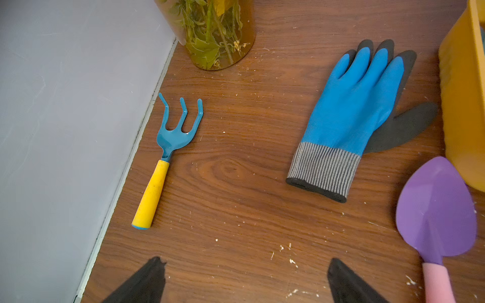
Question: To drag the pink handle away from the blue fabric glove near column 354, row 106, should I pull it rightward in the picture?
Answer: yes

Question: To extend this photo's scene beyond the pink handle, continuing away from the gripper, should I add canvas on the left or right edge?
Answer: right

Question: Setting something down next to the purple-bladed shovel but not between the purple-bladed shovel and the blue fabric glove, which side of the purple-bladed shovel should it go, right or left?
Answer: right

